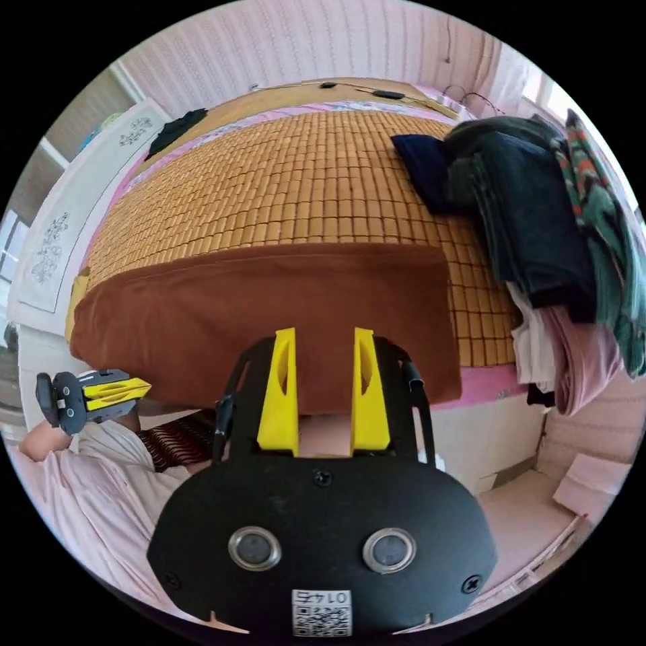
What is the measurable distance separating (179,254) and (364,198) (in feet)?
1.333

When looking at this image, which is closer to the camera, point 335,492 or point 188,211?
point 335,492

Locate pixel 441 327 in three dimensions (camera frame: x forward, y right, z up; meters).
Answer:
(0.236, 0.162, 0.004)

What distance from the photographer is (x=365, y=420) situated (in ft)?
0.216

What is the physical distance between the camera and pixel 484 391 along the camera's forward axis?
235 mm

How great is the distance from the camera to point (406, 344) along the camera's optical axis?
23.6 cm

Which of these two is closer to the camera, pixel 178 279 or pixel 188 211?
pixel 178 279

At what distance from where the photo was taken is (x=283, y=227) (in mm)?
300

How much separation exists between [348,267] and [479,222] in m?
0.282

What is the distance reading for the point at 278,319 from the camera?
0.258 meters

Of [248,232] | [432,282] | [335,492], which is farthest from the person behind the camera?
[248,232]

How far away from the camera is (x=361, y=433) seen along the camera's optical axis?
62 millimetres

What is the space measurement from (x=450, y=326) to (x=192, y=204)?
25.25 inches

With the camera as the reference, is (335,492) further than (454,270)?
No

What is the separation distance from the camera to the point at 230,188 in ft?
1.159

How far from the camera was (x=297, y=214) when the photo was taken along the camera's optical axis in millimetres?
305

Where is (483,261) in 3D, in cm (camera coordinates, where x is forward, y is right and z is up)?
(25.1, 27.9, 12.1)

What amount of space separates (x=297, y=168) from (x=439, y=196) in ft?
1.008

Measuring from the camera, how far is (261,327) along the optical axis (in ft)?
0.849

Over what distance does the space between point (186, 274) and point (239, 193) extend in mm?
231

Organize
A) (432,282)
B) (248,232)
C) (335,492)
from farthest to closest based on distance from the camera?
(248,232) → (432,282) → (335,492)

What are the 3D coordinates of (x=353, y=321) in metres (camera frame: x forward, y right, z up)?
(0.247, 0.037, 0.011)

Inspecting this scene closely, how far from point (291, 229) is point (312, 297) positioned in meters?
0.141
